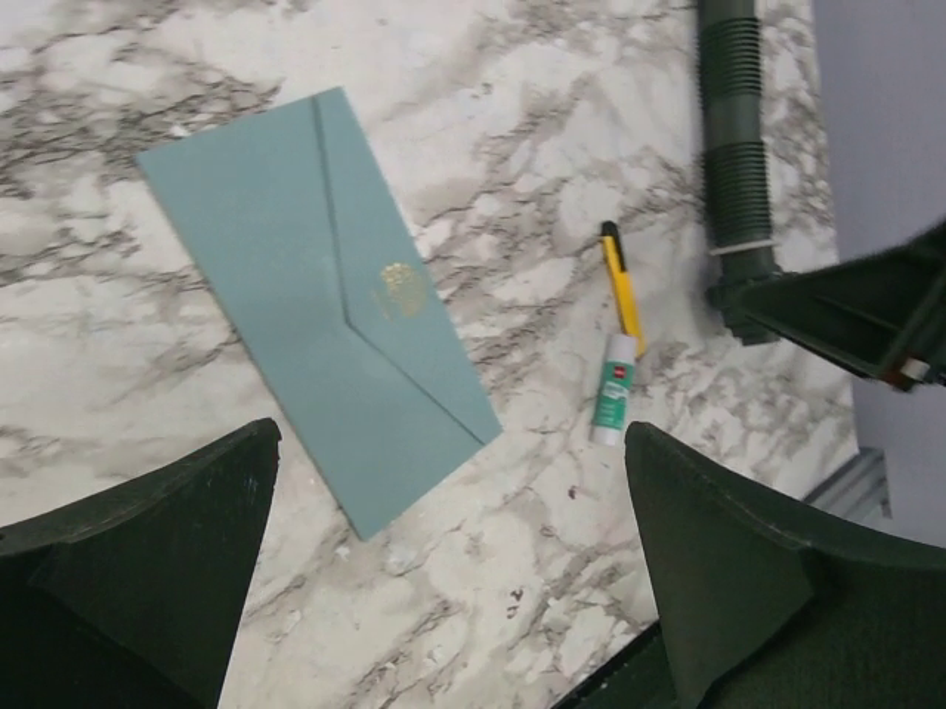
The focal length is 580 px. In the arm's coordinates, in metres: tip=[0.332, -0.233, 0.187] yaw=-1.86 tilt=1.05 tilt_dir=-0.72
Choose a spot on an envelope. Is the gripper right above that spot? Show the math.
Envelope: at (277, 200)
Going straight down, the gripper lands at: (262, 410)
Gap right in the image ≈ 0.004 m
Gap up in the image ≈ 0.106 m
Image right, in the arm's axes = (cos(yaw), sin(yaw)) = (cos(-1.86), sin(-1.86)) = (-0.285, -0.958)
Image up, in the arm's axes = (-sin(yaw), cos(yaw)) = (0.958, -0.285)
Move = gap right × image right + gap up × image up = 0.004 × (-0.285, -0.958) + 0.106 × (0.958, -0.285) = (0.100, -0.034) m
Goal = tip + move = (0.332, -0.233) + (0.100, -0.034) = (0.432, -0.267) m
Length of the move = √(0.100² + (-0.034)²) = 0.106 m
Lined up (within 0.02 m)? 0.106 ≥ 0.02, so no
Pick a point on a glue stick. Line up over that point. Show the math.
Glue stick: at (623, 347)
Going straight down, the gripper lands at: (262, 410)
Gap right in the image ≈ 0.257 m
Gap up in the image ≈ 0.039 m
Image right, in the arm's axes = (cos(yaw), sin(yaw)) = (cos(-1.86), sin(-1.86)) = (-0.285, -0.958)
Image up, in the arm's axes = (-sin(yaw), cos(yaw)) = (0.958, -0.285)
Move = gap right × image right + gap up × image up = 0.257 × (-0.285, -0.958) + 0.039 × (0.958, -0.285) = (-0.036, -0.257) m
Goal = tip + move = (0.332, -0.233) + (-0.036, -0.257) = (0.296, -0.490) m
Length of the move = √((-0.036)² + (-0.257)²) = 0.260 m
Lined up before moving (within 0.02 m)? 0.260 ≥ 0.02, so no
